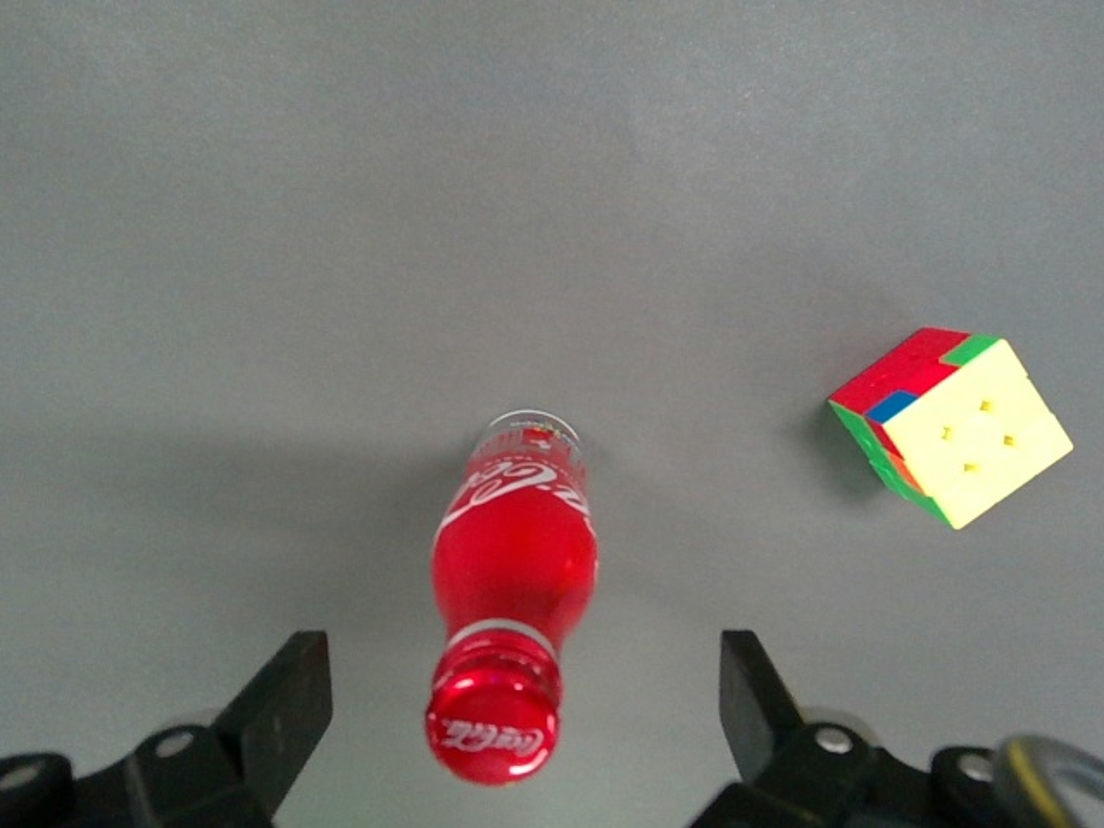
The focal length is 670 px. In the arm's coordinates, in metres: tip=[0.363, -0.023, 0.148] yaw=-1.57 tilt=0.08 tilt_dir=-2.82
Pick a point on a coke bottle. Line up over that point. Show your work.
Coke bottle: pixel (514, 556)
Where the gripper would land: (518, 643)
Error right in the image ≈ -0.001 m
Error up in the image ≈ 0.011 m
Image right, in the arm's axes = (cos(yaw), sin(yaw)) = (cos(-1.57), sin(-1.57)) = (0.001, -1.000)
Image up, in the arm's axes = (-sin(yaw), cos(yaw)) = (1.000, 0.001)
Move = error right × image right + error up × image up = -0.001 × (0.001, -1.000) + 0.011 × (1.000, 0.001) = (0.011, 0.001) m
Target = tip + move = (0.363, -0.023) + (0.011, 0.001) = (0.374, -0.022) m
Length of the move = √(0.011² + 0.001²) = 0.011 m
Lined up already (within 0.02 m)? 0.011 < 0.02, so yes
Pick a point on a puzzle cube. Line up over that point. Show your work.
Puzzle cube: pixel (949, 426)
Where the gripper would land: (518, 643)
Error right in the image ≈ 0.168 m
Error up in the image ≈ 0.022 m
Image right, in the arm's axes = (cos(yaw), sin(yaw)) = (cos(-1.57), sin(-1.57)) = (0.001, -1.000)
Image up, in the arm's axes = (-sin(yaw), cos(yaw)) = (1.000, 0.001)
Move = error right × image right + error up × image up = 0.168 × (0.001, -1.000) + 0.022 × (1.000, 0.001) = (0.022, -0.168) m
Target = tip + move = (0.363, -0.023) + (0.022, -0.168) = (0.385, -0.191) m
Length of the move = √(0.022² + (-0.168)²) = 0.169 m
Lined up already (within 0.02 m)? 0.169 ≥ 0.02, so no
